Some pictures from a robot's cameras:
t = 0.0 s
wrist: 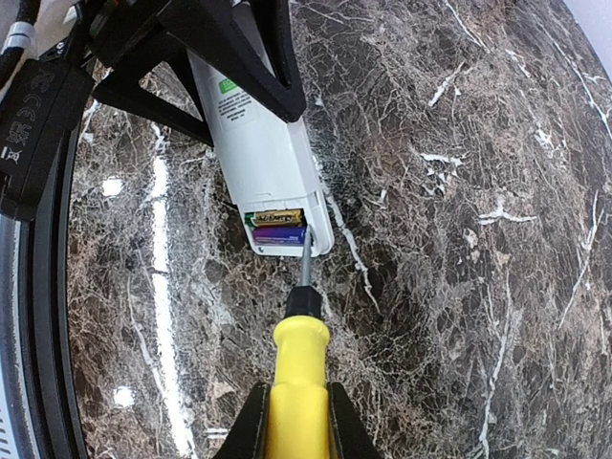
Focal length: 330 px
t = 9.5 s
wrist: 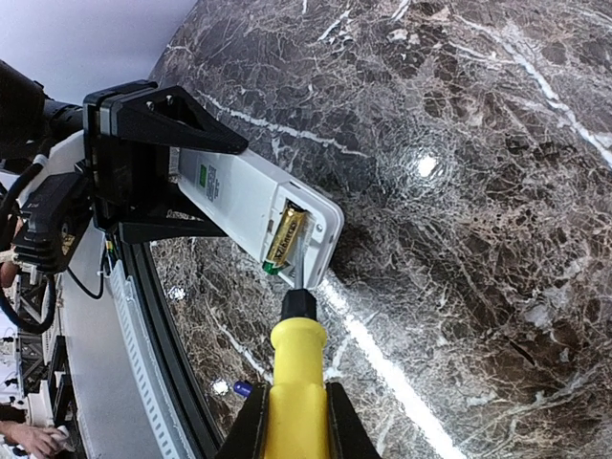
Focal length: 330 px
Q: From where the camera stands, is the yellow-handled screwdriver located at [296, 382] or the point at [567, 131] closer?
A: the yellow-handled screwdriver located at [296, 382]
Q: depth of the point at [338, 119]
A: 0.223 meters
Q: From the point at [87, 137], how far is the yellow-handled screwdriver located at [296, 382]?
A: 0.187 meters
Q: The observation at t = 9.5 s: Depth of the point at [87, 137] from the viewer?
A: 0.171 meters
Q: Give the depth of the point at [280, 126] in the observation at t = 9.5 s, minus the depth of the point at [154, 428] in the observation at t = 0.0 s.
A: 0.063 meters
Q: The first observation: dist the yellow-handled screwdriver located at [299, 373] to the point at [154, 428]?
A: 0.189 meters
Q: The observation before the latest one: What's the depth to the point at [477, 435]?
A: 0.207 meters
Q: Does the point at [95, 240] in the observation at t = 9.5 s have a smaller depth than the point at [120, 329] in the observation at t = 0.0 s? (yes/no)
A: no
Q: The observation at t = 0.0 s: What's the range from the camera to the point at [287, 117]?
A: 0.141 meters
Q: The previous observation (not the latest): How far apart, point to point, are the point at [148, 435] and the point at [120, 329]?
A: 0.085 meters
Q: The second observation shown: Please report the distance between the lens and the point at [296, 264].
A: 0.178 meters
